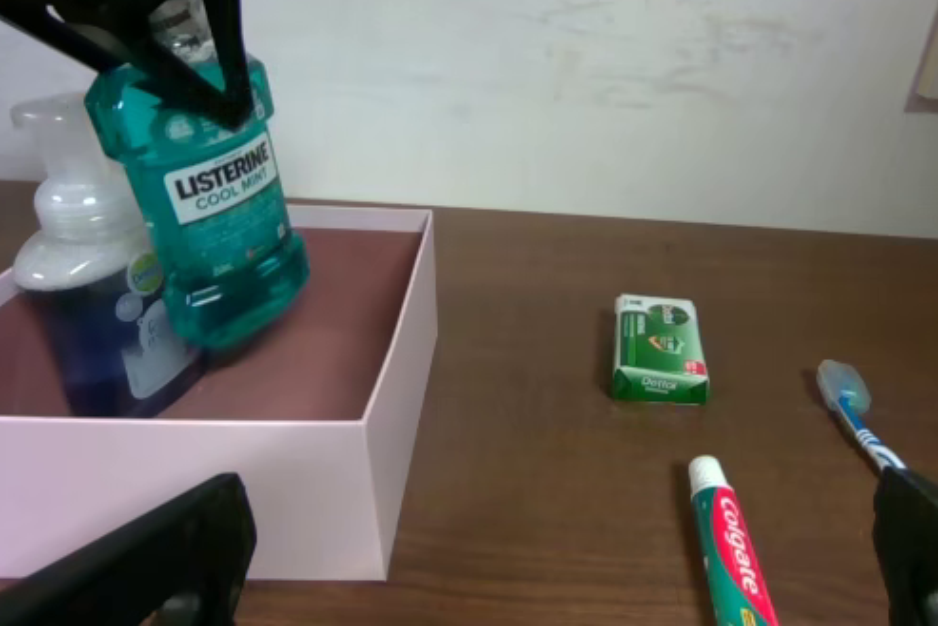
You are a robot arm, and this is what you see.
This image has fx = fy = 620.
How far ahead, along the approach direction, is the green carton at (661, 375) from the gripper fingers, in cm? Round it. 24 centimetres
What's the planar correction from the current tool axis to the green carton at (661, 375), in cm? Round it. Right: 7 centimetres, then down: 13 centimetres
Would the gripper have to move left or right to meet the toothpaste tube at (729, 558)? Right
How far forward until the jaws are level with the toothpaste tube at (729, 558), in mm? 119 millimetres
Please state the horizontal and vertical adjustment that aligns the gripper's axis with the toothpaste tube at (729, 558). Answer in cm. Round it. Right: 8 centimetres, then down: 15 centimetres
